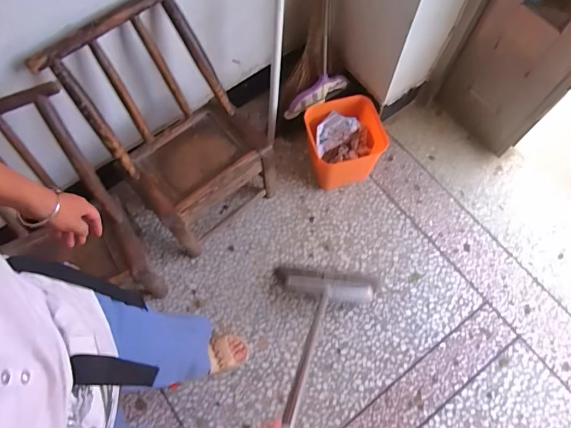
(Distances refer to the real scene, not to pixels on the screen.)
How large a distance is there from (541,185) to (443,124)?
0.40m

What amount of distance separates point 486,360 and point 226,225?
0.93 metres

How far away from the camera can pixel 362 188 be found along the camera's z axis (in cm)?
144.5

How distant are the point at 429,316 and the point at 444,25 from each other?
91.7 cm

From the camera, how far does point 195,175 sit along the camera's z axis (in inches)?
45.48

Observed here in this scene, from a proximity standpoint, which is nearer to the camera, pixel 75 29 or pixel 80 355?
pixel 80 355

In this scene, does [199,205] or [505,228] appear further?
[505,228]

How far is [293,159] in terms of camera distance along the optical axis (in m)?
1.48

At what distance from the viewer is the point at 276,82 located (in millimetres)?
1459

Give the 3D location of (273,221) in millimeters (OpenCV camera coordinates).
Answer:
(-44, 28, 1401)

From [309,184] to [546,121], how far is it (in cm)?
91.3

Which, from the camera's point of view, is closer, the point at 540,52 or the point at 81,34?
the point at 81,34

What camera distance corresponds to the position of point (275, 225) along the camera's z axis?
139.7 centimetres

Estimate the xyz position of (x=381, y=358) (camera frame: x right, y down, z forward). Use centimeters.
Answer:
(29.6, 44.7, 123.8)

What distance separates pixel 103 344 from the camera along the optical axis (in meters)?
0.45

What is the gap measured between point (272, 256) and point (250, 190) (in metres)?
0.26

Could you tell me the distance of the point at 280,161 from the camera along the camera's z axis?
1480mm

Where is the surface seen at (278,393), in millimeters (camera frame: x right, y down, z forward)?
(-23, 543, 1204)

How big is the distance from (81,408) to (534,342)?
1309 millimetres

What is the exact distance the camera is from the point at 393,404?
118.8cm

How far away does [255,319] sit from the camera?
128.0cm

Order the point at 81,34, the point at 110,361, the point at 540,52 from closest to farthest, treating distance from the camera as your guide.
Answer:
1. the point at 110,361
2. the point at 81,34
3. the point at 540,52

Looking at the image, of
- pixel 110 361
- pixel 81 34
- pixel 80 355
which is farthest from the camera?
pixel 81 34
